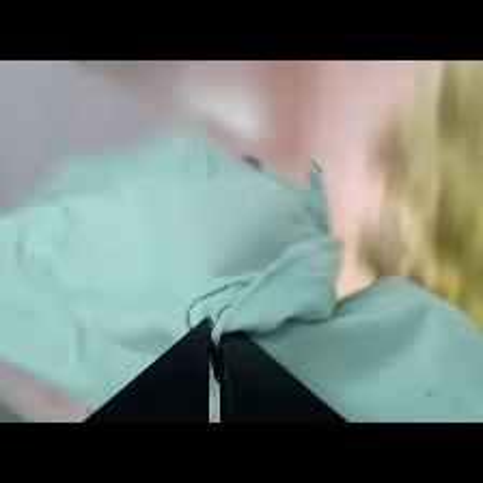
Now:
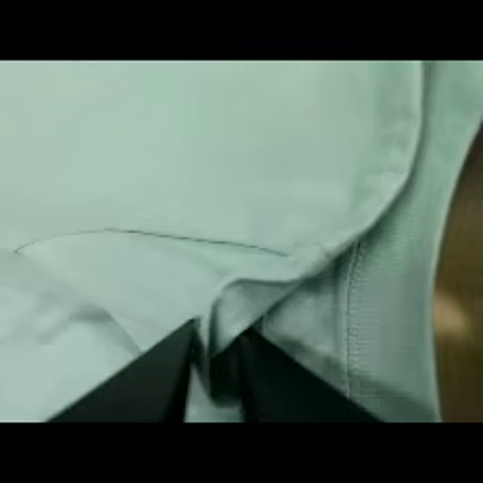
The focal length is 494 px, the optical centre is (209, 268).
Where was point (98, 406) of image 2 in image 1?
on the gripper
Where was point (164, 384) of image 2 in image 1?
on the gripper
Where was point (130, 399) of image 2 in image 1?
on the gripper
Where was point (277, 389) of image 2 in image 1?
on the gripper
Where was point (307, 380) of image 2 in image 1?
on the gripper
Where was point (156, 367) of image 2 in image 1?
on the gripper
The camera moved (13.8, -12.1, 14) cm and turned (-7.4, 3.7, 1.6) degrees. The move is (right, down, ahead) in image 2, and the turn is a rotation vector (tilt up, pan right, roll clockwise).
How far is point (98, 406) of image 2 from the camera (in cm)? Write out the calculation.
In image 1: it moves with the camera, so can't triangulate
Depth by eye ~ 12.8 cm
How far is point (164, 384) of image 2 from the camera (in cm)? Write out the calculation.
In image 1: it moves with the camera, so can't triangulate
Depth by eye ~ 13.9 cm
